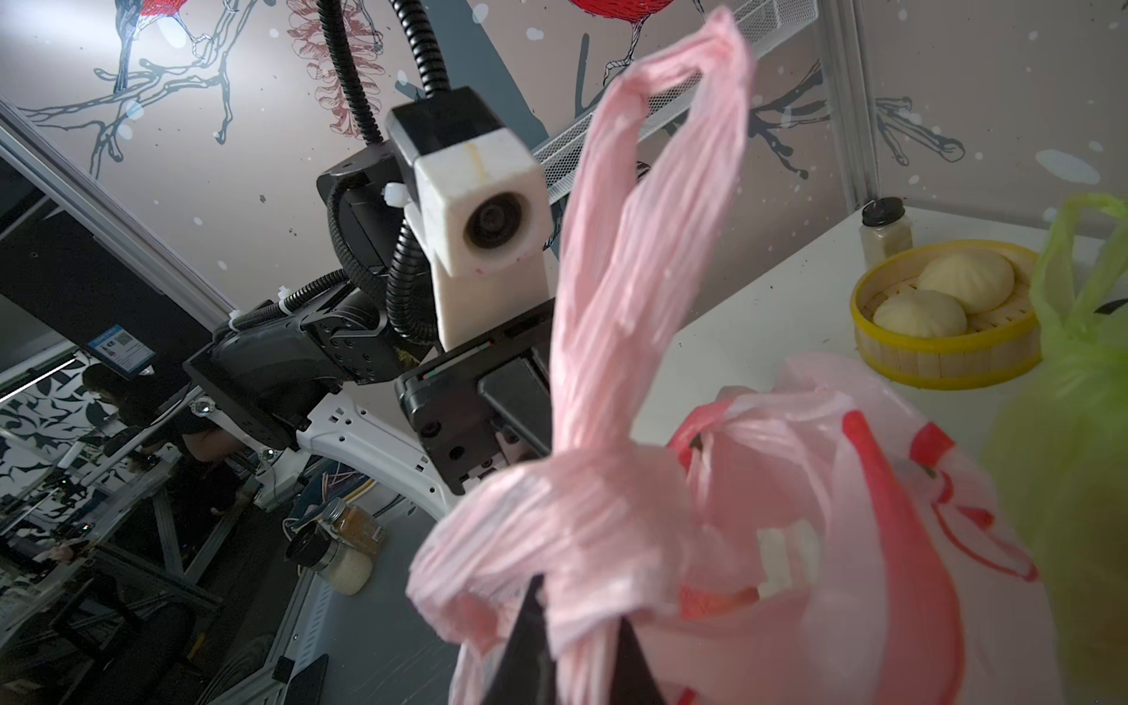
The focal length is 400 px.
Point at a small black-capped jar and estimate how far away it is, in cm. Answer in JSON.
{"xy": [885, 236], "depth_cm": 50.5}
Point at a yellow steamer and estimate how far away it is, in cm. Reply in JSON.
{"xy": [941, 359], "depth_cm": 39.9}
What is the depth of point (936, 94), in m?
0.566
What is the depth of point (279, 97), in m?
0.532
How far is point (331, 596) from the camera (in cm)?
71.0
